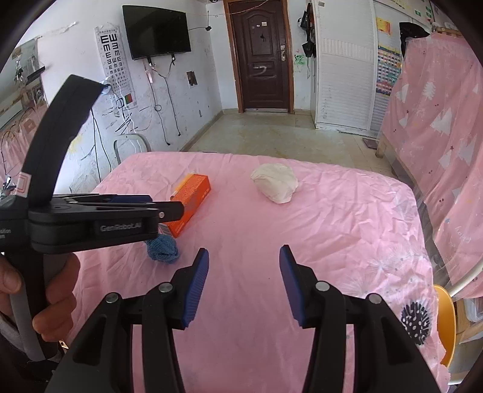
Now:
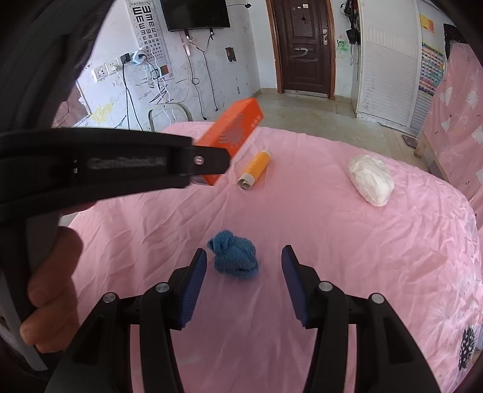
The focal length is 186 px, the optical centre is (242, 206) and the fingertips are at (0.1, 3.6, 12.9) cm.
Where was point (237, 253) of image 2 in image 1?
[157, 242]
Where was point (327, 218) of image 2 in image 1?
[234, 217]
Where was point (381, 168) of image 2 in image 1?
[279, 172]
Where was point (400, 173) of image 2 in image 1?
[314, 172]
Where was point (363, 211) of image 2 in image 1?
[267, 208]
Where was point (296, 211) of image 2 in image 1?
[211, 215]
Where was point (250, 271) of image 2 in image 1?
[169, 256]
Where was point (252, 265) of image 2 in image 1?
[171, 252]
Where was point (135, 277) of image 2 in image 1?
[101, 271]
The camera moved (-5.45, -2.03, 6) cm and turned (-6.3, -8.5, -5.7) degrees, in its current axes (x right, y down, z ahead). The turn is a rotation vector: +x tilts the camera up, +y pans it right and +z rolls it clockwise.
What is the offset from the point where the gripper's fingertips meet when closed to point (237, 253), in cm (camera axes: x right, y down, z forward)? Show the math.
Same point in image 1: (157, 242)
Lens distortion: too large to triangulate
Estimated depth ≈ 11.7 cm
Right of the camera = (x - centre x) · depth / focal length = (237 - 242) · 11.7 / 186 = -0.3 cm
Down from the camera = (y - centre y) · depth / focal length = (253 - 206) · 11.7 / 186 = 3.0 cm
From the fingertips = (right, down, depth) - fingertips = (-0.3, 3.0, 11.7) - (0.1, 3.6, 12.9) = (-0.4, -0.6, -1.2) cm
Would closing now pinch that exact spot? yes
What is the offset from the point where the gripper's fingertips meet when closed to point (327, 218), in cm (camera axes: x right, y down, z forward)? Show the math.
Same point in image 1: (234, 217)
Lens distortion: too large to triangulate
Estimated depth ≈ 15.4 cm
Right of the camera ≈ 7.6 cm
Down from the camera ≈ 1.1 cm
From the fingertips = (right, down, depth) - fingertips = (7.6, 1.1, 15.4) - (0.1, 3.6, 12.9) = (7.5, -2.5, 2.5) cm
Would closing now pinch that exact spot? no
